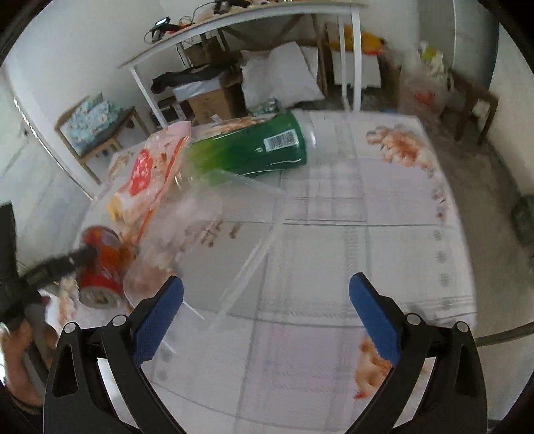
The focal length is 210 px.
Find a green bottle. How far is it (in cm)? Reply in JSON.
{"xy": [271, 145], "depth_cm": 19.7}
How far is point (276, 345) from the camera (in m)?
0.148
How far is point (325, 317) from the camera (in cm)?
15.3
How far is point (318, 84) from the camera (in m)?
1.156
